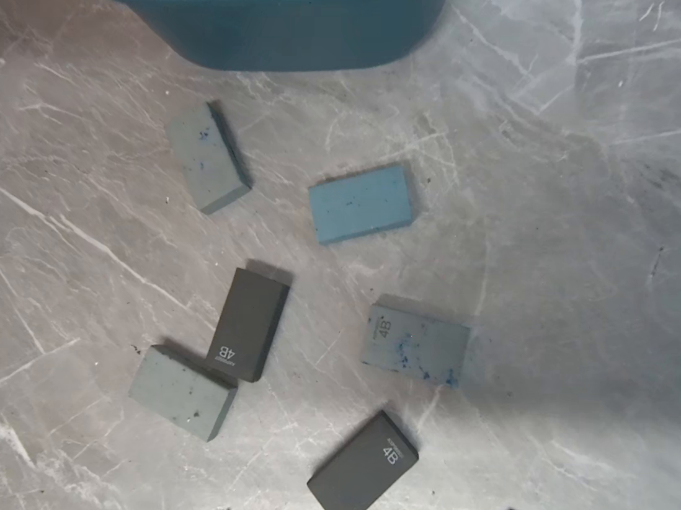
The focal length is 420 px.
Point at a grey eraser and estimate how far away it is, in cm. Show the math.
Location: (176, 388)
Edge pixels: (139, 368), (225, 417)
Apparent size = sqrt((225 - 139)**2 + (417 - 368)**2) = 99 px
Physical size ~ 4.7 cm
Depth = focal length * physical size / apparent size = 420 * 4.7 / 99 = 19.9 cm
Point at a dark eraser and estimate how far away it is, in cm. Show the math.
Location: (378, 455)
Edge pixels: (323, 507), (401, 433)
Apparent size = sqrt((401 - 323)**2 + (507 - 433)**2) = 108 px
Physical size ~ 4.6 cm
Depth = focal length * physical size / apparent size = 420 * 4.6 / 108 = 17.9 cm
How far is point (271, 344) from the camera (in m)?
0.198
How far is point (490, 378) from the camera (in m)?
0.186
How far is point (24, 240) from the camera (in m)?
0.218
